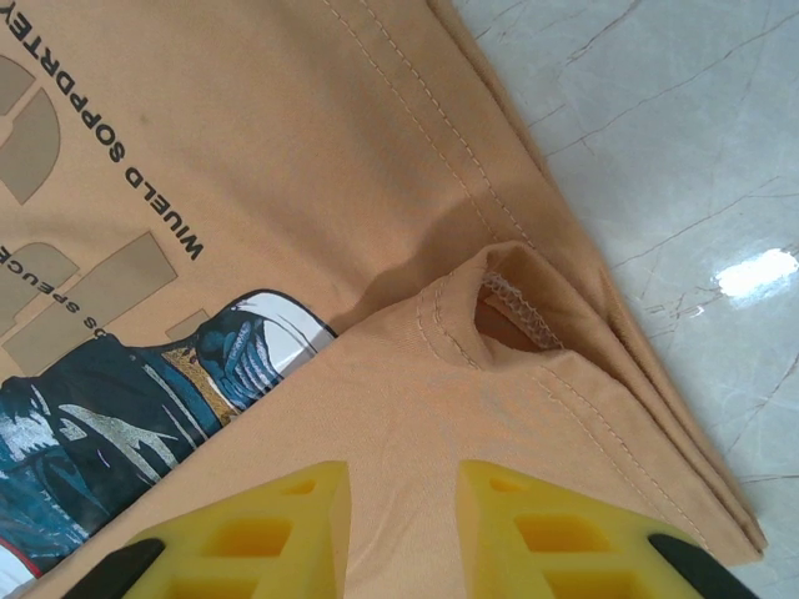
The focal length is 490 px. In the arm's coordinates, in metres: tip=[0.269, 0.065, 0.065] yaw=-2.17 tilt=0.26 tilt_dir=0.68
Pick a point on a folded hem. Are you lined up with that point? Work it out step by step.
Folded hem: pixel (499, 312)
Where the gripper would land: (446, 353)
Error right in the picture ≈ 0.015 m
Error up in the picture ≈ 0.015 m
Picture right, in the arm's axes = (cos(yaw), sin(yaw)) = (cos(-2.17), sin(-2.17)) = (-0.564, -0.826)
Picture up, in the arm's axes = (-sin(yaw), cos(yaw)) = (0.826, -0.564)
Move = error right * picture right + error up * picture up = 0.015 * (-0.564, -0.826) + 0.015 * (0.826, -0.564) = (0.004, -0.021) m
Goal = tip + move = (0.269, 0.065) + (0.004, -0.021) = (0.273, 0.044) m
Length of the move = sqrt(0.004^2 + (-0.021)^2) = 0.021 m
Lined up (within 0.02 m)? 0.021 >= 0.02, so no
